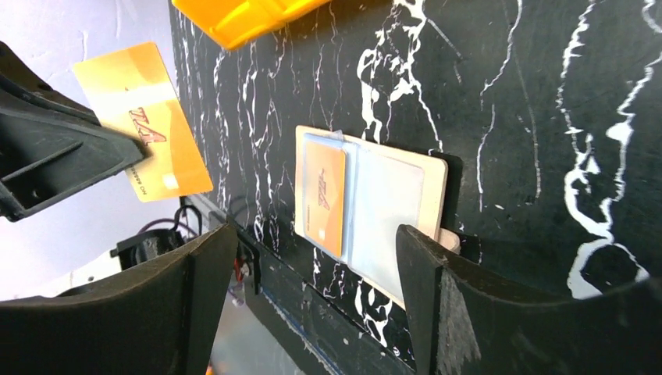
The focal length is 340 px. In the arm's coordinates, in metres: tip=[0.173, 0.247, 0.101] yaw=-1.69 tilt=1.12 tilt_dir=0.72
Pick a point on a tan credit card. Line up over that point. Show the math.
Tan credit card: at (122, 77)
Spot straight below the gripper: (432, 204)
Error right in the picture ≈ -0.099 m
Error up in the picture ≈ 0.070 m
Picture right, in the arm's axes = (cos(yaw), sin(yaw)) = (cos(-1.69), sin(-1.69)) = (-0.119, -0.993)
Picture up, in the arm's axes = (-sin(yaw), cos(yaw)) = (0.993, -0.119)
Move = error right × picture right + error up × picture up = -0.099 × (-0.119, -0.993) + 0.070 × (0.993, -0.119) = (0.081, 0.090) m
Target = tip + move = (0.173, 0.247) + (0.081, 0.090) = (0.254, 0.337) m
Distance to move = √(0.081² + 0.090²) = 0.121 m
Lined up before the move (within 0.02 m)? 0.121 ≥ 0.02, so no
